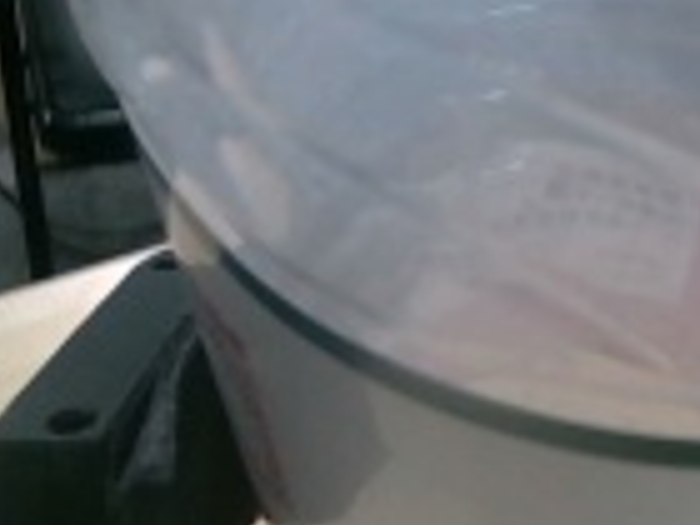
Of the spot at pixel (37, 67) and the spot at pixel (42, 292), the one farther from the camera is the spot at pixel (37, 67).
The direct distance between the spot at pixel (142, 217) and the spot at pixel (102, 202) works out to 6.0 centimetres.
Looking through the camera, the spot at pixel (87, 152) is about 105.3 centimetres away.
